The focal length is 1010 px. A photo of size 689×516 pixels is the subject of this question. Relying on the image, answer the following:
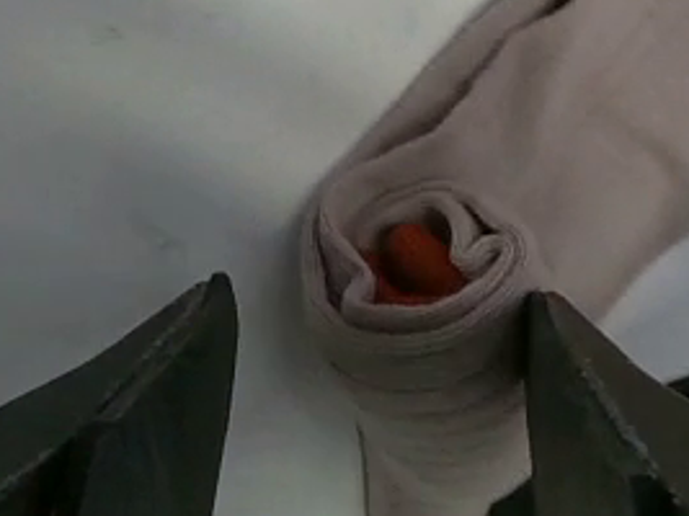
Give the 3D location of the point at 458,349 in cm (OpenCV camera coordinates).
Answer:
(1.7, 1.4, 15.4)

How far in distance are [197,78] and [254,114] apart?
12 mm

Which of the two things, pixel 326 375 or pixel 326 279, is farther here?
pixel 326 375

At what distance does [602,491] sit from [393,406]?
78 millimetres

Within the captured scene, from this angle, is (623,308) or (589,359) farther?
(623,308)

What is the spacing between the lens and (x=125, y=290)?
0.504 ft

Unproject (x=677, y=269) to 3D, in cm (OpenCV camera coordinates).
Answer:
(8.0, 0.3, 23.7)

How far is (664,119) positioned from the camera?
19.8cm

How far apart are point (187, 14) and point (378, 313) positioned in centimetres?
5.2

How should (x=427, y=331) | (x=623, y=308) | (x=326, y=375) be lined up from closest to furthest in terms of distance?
(x=427, y=331), (x=326, y=375), (x=623, y=308)

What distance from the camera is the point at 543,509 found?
0.122 metres

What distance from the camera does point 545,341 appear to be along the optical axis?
123 millimetres

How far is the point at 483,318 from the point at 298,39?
5.1cm

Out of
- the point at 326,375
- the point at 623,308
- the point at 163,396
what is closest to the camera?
the point at 163,396

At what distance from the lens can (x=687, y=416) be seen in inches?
3.77

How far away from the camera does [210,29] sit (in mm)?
145

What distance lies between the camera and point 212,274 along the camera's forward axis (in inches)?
6.35

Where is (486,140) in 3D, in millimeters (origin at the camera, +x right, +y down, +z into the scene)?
(25, -21, 176)

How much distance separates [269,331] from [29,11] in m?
0.067

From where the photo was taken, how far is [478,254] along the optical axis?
0.517 ft

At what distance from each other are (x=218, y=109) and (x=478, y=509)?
0.306 ft

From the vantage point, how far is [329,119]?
0.534 ft
